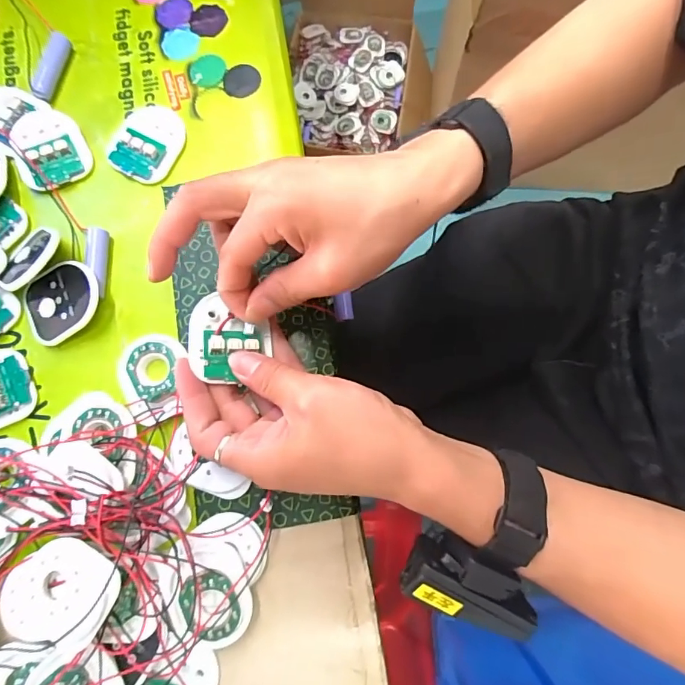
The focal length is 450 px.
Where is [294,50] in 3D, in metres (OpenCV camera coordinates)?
(-0.120, -0.732, 1.138)

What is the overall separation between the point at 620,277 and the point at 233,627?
0.378 m

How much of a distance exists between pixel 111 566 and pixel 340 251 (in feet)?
0.697

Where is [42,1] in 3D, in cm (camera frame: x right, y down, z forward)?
(-23.8, -27.1, 36.1)

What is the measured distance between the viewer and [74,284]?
0.302m

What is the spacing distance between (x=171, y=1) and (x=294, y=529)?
1.346 ft

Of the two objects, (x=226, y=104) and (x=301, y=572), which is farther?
(x=226, y=104)

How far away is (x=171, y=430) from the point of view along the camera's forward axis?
0.294 m

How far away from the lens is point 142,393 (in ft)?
0.974

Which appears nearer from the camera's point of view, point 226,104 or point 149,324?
point 149,324

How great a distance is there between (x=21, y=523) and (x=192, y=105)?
0.307 metres

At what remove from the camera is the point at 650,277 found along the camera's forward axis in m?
0.348

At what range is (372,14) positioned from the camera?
108.5 centimetres

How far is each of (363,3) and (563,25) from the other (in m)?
0.968

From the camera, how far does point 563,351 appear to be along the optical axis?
0.393 meters

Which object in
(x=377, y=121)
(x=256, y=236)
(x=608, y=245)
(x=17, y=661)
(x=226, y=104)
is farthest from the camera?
(x=377, y=121)

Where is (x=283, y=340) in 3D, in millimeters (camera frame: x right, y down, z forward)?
(-38, -1, 292)

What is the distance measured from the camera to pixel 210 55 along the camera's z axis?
349 millimetres

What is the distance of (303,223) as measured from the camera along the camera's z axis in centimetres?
22.5

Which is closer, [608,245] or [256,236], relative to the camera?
[256,236]

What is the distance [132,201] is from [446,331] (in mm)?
277

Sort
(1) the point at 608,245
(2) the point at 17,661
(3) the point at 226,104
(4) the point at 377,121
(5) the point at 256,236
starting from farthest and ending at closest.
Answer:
(4) the point at 377,121, (1) the point at 608,245, (3) the point at 226,104, (2) the point at 17,661, (5) the point at 256,236

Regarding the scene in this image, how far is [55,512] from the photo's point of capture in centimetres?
26.6
